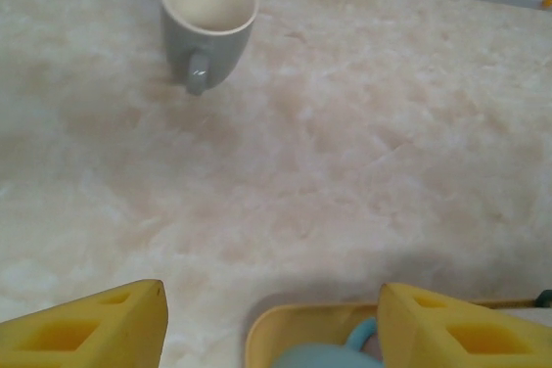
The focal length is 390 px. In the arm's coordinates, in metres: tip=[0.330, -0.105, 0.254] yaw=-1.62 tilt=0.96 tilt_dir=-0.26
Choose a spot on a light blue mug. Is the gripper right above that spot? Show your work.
Light blue mug: pixel (307, 367)
Spot straight below the gripper: (182, 338)
Offset right in the picture ≈ 0.077 m
Offset up in the picture ≈ -0.018 m
Picture right, in the arm's axes = (cos(yaw), sin(yaw)) = (cos(-1.62), sin(-1.62)) = (-0.049, -0.999)
Picture up, in the arm's axes = (-sin(yaw), cos(yaw)) = (0.999, -0.049)
Move = offset right × picture right + offset up × picture up = 0.077 × (-0.049, -0.999) + (-0.018) × (0.999, -0.049) = (-0.022, -0.076) m
New position = tip + move = (0.330, -0.105) + (-0.022, -0.076) = (0.308, -0.181) m
Length of the move = √((-0.022)² + (-0.076)²) = 0.079 m
Lined up (within 0.02 m)? 0.079 ≥ 0.02, so no
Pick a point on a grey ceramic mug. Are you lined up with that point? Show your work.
Grey ceramic mug: pixel (209, 4)
Spot straight below the gripper: (182, 338)
Offset right in the picture ≈ -0.013 m (measured in the arm's xy plane; from this camera angle, the point appears right of the landing spot)
Offset up in the picture ≈ 0.270 m
Picture right, in the arm's axes = (cos(yaw), sin(yaw)) = (cos(-1.62), sin(-1.62)) = (-0.049, -0.999)
Picture up, in the arm's axes = (-sin(yaw), cos(yaw)) = (0.999, -0.049)
Move = offset right × picture right + offset up × picture up = -0.013 × (-0.049, -0.999) + 0.270 × (0.999, -0.049) = (0.270, 0.000) m
New position = tip + move = (0.330, -0.105) + (0.270, 0.000) = (0.600, -0.105) m
Length of the move = √(0.270² + 0.000²) = 0.270 m
Lined up (within 0.02 m)? 0.270 ≥ 0.02, so no
